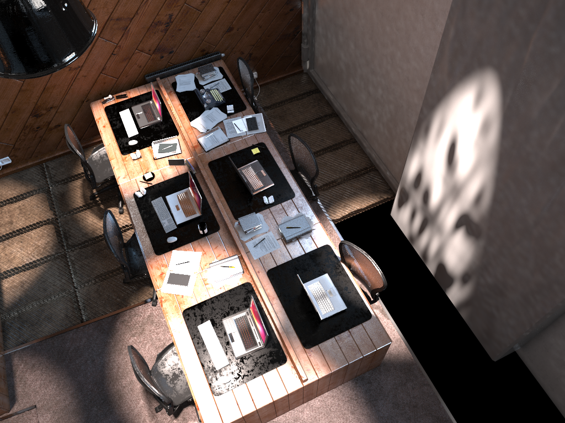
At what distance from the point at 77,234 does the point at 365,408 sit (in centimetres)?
379

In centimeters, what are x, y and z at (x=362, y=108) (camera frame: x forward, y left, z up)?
(608, -99, 128)

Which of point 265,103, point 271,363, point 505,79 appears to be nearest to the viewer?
point 505,79

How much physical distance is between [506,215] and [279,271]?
2.04 meters

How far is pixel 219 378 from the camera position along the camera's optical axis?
13.5ft

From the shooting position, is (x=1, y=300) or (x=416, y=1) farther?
(x=1, y=300)

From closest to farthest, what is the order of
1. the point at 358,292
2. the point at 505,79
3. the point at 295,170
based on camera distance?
the point at 505,79 → the point at 358,292 → the point at 295,170

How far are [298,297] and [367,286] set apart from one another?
688mm

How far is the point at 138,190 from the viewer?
524cm

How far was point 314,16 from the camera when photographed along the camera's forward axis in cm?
633

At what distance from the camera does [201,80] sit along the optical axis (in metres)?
6.10

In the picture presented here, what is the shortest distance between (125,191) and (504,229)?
371cm

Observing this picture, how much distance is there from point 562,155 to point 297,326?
2.50 m

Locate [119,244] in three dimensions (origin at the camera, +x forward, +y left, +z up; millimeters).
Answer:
(4889, 1629, -334)

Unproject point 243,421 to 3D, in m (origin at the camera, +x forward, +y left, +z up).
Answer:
(4.12, 0.33, -1.77)

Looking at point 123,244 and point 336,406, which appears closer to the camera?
point 336,406

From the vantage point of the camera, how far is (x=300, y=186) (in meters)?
5.55

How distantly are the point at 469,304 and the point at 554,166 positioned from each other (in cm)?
207

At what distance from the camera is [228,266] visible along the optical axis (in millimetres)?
4646

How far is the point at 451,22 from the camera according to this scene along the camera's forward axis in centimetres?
346

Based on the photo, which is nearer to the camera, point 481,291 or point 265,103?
point 481,291

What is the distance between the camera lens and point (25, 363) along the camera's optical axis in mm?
5004

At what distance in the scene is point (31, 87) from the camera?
5.60 meters
